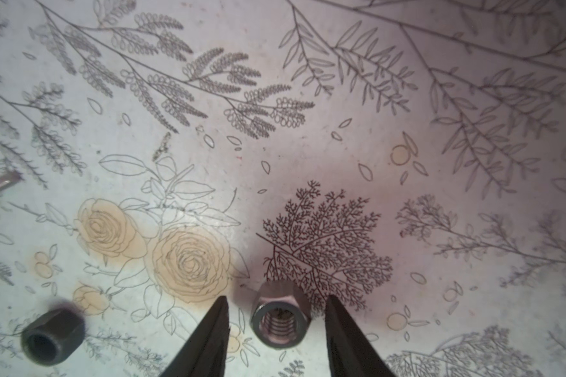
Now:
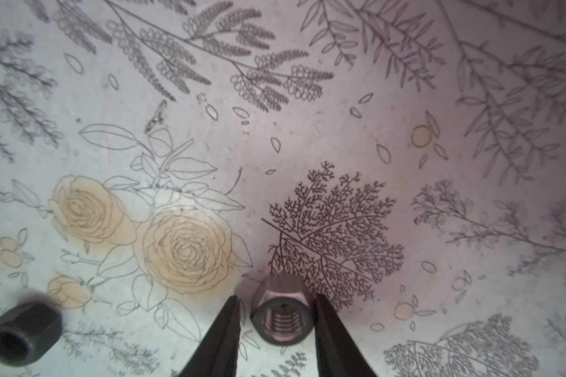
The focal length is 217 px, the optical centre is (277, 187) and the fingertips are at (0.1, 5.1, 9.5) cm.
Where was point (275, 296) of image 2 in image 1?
[270, 301]
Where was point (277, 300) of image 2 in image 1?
[271, 304]
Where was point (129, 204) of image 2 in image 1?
[140, 222]
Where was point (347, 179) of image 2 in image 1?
[332, 196]
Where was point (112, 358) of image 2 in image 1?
[127, 361]
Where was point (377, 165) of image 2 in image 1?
[360, 183]
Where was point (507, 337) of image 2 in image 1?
[506, 350]
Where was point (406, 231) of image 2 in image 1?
[392, 243]
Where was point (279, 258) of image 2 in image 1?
[273, 269]
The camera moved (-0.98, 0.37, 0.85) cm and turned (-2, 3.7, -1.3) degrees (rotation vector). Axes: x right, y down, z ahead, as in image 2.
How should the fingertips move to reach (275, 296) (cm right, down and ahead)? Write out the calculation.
Same point in image 1: (270, 301)
Lens distortion: small
Corrected for the turn = (270, 301) rotated by (2, -3.7, 1.3) degrees = (254, 292)
Parallax in x = 254 - 275 = -21 px
Pixels from centre = 254 - 277 = -23 px
Depth = (focal length * move right - pixels from centre * move ahead) / parallax = (217 * (-0.98) - (-23) * 0.85) / (-21) = (-212.66 - (-19.55)) / (-21) = -193.11 / (-21) = 9.2 cm
Right of the camera ≈ -0.1 cm
Down from the camera ≈ 4.3 cm
Offset = (right, down, depth) - fingertips = (-0.1, 4.3, 9.2) - (0.1, 5.1, 9.5) = (-0.2, -0.8, -0.3) cm
Between the fingers? yes
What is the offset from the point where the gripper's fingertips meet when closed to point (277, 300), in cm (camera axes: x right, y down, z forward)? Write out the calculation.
Same point in image 1: (271, 304)
Lens distortion: small
Corrected for the turn = (271, 304) rotated by (2, -3.7, 1.3) degrees = (255, 295)
Parallax in x = 255 - 277 = -22 px
Pixels from centre = 255 - 277 = -22 px
Depth = (focal length * move right - pixels from centre * move ahead) / parallax = (217 * (-0.98) - (-22) * 0.85) / (-22) = (-212.66 - (-18.7)) / (-22) = -193.96 / (-22) = 8.8 cm
Right of the camera ≈ 0.0 cm
Down from the camera ≈ 4.3 cm
Offset = (right, down, depth) - fingertips = (0.0, 4.3, 8.8) - (0.1, 5.1, 9.5) = (-0.1, -0.8, -0.7) cm
Between the fingers? maybe
